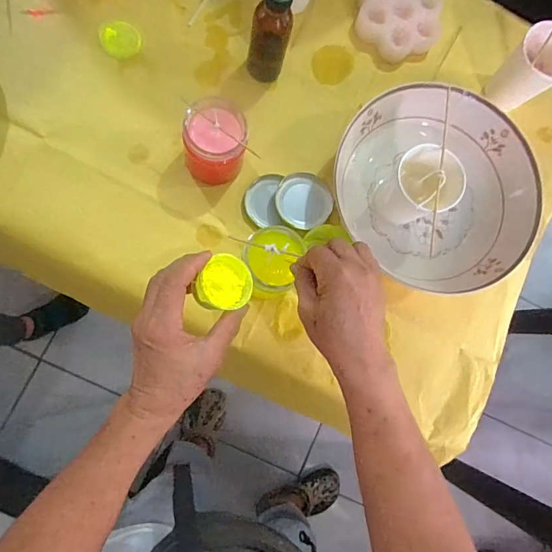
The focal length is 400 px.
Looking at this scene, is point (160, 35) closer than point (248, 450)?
Yes

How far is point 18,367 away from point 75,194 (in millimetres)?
751

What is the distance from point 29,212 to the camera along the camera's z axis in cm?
43.4

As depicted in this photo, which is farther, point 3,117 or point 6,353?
point 6,353

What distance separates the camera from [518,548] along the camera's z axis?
1.018 m

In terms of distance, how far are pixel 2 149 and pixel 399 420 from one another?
1.587ft

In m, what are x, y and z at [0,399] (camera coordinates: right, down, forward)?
(-0.676, 0.302, 0.962)

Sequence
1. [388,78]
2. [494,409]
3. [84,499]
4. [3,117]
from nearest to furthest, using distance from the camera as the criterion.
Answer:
[84,499] < [3,117] < [388,78] < [494,409]

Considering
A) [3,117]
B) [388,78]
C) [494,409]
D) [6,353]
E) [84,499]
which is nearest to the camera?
[84,499]

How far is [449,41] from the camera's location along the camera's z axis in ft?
1.786

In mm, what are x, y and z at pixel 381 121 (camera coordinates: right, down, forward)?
(124, -183, 486)

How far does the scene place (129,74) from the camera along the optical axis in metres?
0.475

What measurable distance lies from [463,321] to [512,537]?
2.866 feet

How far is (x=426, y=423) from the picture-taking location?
1.579 feet

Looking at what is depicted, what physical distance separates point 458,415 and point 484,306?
13.7cm

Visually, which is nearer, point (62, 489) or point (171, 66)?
point (62, 489)

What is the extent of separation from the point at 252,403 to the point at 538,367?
923 mm

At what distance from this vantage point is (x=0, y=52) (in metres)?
0.446

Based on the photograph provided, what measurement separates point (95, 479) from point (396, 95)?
1.593ft

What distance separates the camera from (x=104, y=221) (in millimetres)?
449

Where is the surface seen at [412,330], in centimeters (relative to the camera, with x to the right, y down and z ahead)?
(16.6, 6.6, 49.8)

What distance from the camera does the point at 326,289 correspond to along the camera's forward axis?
339 mm

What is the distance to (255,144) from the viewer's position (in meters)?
0.494
